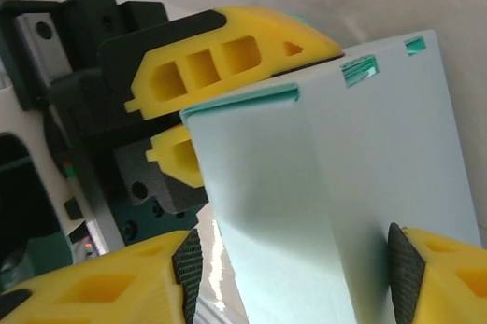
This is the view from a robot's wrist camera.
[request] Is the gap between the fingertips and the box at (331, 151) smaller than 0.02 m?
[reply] No
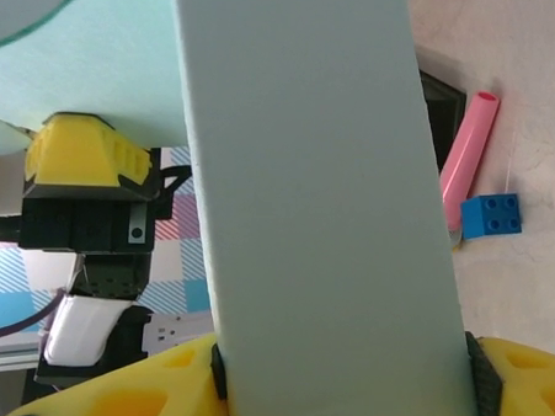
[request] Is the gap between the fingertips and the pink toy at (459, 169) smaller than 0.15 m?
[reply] No
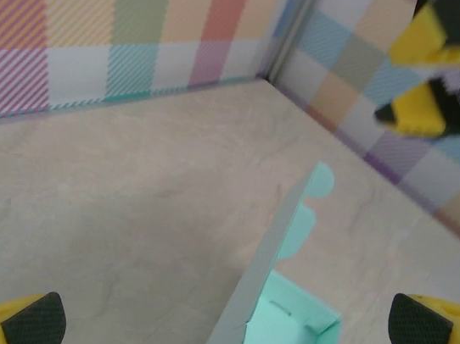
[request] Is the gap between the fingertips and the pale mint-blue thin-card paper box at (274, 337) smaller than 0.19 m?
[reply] No
